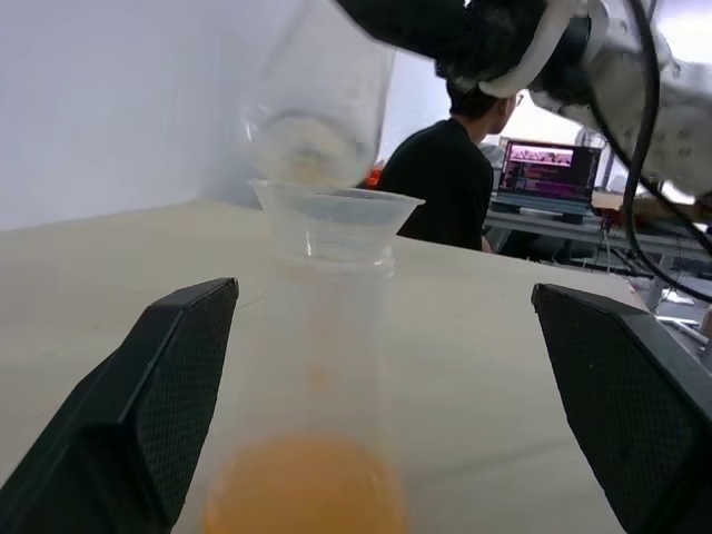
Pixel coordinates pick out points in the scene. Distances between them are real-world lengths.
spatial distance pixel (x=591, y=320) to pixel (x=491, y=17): 165 mm
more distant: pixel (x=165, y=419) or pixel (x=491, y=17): pixel (x=491, y=17)
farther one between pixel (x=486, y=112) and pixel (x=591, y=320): pixel (x=486, y=112)
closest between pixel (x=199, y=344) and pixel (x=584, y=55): pixel (x=199, y=344)
